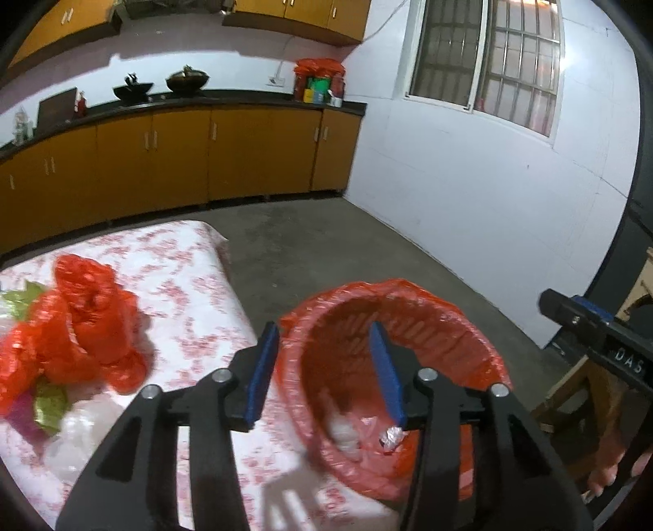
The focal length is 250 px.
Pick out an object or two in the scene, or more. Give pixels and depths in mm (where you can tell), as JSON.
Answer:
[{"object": "wooden chair", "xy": [571, 392]}, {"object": "pink floral cloth", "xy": [192, 286], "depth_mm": 288}, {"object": "clear plastic bag", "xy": [78, 433]}]

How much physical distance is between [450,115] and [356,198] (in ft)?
3.486

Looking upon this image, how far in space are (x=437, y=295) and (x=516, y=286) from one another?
484mm

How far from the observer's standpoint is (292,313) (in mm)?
293

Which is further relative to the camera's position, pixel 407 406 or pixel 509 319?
pixel 509 319

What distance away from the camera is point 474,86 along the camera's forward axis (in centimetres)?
102.2

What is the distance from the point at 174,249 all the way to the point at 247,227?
117.4 cm

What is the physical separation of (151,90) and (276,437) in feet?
7.056

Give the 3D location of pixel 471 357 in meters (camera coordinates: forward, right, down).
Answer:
(0.297, 0.209, 0.129)

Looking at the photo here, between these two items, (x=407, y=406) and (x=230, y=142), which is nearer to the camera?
(x=407, y=406)

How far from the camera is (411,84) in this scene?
1.411 m

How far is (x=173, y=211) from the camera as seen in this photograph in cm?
149.2

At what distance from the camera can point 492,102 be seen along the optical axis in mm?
1064

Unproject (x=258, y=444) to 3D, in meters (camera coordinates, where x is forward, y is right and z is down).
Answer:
(0.155, -0.052, 0.139)

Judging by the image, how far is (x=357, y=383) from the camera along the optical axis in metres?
0.421

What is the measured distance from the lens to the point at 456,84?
48.04 inches

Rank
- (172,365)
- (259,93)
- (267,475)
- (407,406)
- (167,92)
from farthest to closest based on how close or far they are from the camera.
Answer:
(259,93) → (167,92) → (172,365) → (267,475) → (407,406)

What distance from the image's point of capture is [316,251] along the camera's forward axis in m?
1.375
